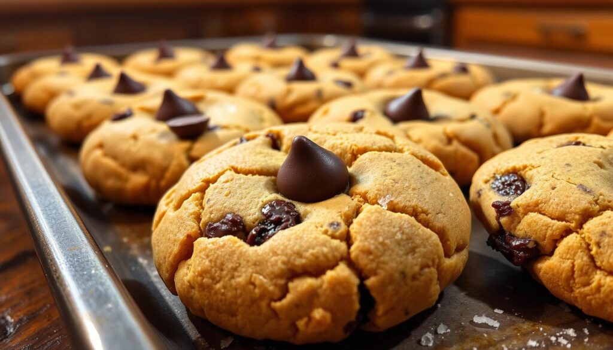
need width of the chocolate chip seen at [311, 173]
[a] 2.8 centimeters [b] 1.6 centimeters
[b] 1.6 centimeters
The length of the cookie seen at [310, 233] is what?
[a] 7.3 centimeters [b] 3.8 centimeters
[a] 7.3 centimeters
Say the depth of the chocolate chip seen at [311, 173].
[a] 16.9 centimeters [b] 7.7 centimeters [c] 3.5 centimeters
[a] 16.9 centimeters
